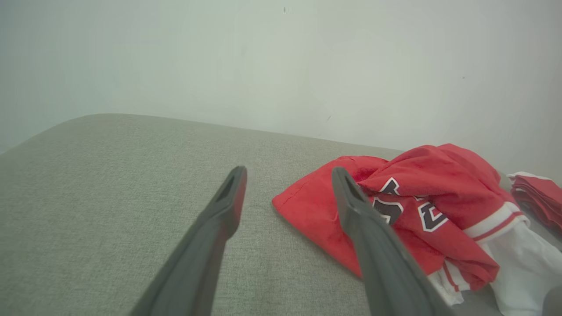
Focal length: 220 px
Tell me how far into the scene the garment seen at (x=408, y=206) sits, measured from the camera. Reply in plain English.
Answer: The garment seen at (x=408, y=206) is at a depth of 7.9 inches.
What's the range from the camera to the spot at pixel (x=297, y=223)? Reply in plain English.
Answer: Measured from the camera, the spot at pixel (x=297, y=223) is 8.6 inches away.
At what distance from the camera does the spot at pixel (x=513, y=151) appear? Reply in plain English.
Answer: The z-distance from the camera to the spot at pixel (x=513, y=151) is 30.0 inches.
